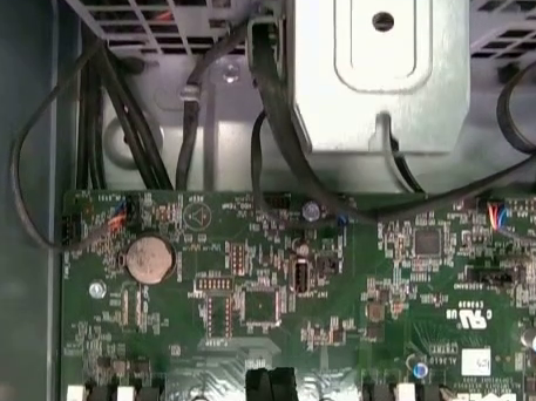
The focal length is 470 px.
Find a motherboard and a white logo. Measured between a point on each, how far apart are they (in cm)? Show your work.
Motherboard: pixel (435, 324), depth ≈ 20.8 cm
White logo: pixel (472, 318), depth ≈ 20.8 cm
Difference in the image plane ≈ 1.7 cm
Depth difference = 20.8 - 20.8 = 0.0 cm
Total distance = sqrt(difference in the image plane^2 + depth difference^2) = sqrt(1.7^2 + 0.0^2) = 1.7 cm
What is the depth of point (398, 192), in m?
0.210
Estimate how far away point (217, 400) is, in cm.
20.7
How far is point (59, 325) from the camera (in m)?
0.208
